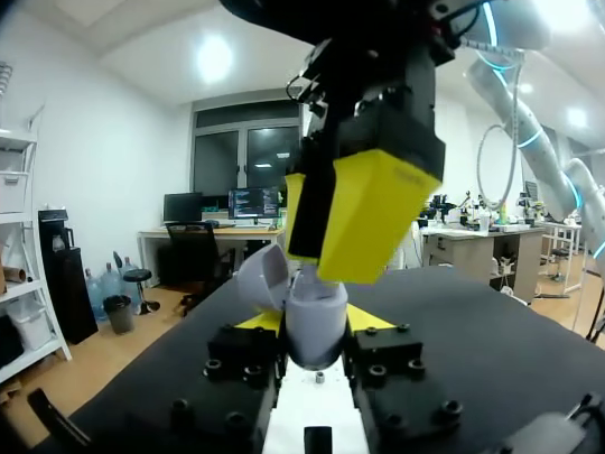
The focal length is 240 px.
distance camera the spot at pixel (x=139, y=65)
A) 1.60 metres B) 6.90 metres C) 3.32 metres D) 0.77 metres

A

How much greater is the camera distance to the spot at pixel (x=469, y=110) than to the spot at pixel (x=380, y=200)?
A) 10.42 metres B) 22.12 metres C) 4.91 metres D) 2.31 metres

D

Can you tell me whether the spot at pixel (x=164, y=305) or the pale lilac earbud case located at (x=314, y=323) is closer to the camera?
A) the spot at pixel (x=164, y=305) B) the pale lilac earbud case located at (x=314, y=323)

B

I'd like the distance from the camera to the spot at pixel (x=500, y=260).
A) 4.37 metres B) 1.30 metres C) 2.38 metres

B

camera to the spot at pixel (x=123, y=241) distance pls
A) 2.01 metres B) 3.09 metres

A

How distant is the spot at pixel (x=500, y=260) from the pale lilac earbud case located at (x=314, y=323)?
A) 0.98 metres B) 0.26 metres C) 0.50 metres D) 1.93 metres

D

